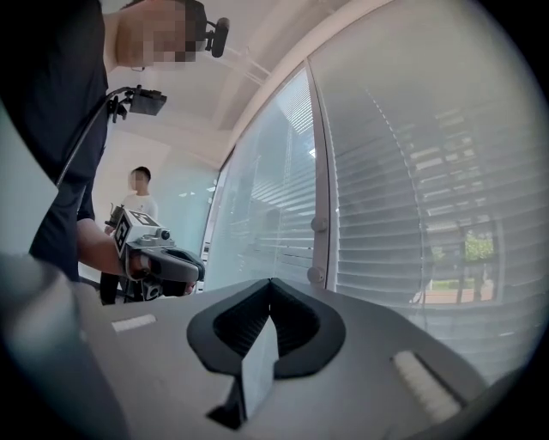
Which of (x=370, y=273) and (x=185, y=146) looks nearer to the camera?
(x=370, y=273)

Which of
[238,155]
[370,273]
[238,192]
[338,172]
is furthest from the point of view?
[238,155]

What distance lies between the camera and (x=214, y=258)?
89.3cm

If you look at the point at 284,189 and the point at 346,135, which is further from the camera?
the point at 284,189

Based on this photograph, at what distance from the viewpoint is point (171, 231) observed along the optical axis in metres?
1.57

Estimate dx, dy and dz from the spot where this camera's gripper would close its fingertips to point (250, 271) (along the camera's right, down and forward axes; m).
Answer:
(-0.075, 0.166, 0.368)

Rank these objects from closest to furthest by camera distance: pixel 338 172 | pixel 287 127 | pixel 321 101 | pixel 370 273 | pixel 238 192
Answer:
pixel 370 273 < pixel 338 172 < pixel 321 101 < pixel 287 127 < pixel 238 192

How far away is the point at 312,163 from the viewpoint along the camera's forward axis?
33.8 cm

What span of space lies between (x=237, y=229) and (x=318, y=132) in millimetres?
579

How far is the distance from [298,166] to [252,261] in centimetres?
38.2

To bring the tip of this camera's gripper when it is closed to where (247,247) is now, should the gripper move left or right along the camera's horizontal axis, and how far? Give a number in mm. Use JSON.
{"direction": "left", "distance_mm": 100}

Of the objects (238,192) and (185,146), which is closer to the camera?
(238,192)

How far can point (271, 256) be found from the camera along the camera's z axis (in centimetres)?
39.6

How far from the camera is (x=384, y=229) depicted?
6.34 inches

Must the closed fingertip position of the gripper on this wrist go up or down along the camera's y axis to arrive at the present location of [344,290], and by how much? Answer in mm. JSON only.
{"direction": "down", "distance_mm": 74}

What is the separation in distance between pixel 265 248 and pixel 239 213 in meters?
0.34

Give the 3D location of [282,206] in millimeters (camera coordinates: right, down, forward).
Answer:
(33, -25, 414)

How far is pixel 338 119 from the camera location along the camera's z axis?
0.28 metres

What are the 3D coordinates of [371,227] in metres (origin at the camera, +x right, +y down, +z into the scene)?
(0.161, 0.021, 0.179)

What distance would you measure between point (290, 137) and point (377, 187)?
0.41 m

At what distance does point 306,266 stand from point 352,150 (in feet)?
0.90

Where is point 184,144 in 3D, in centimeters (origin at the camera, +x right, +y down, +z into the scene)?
(-150.2, -119.7, 183.3)

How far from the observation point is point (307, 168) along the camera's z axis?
35.2 centimetres

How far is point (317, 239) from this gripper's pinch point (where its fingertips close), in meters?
0.17

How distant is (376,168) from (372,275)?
0.18m

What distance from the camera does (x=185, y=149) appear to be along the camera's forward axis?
72.09 inches

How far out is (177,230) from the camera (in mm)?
1617
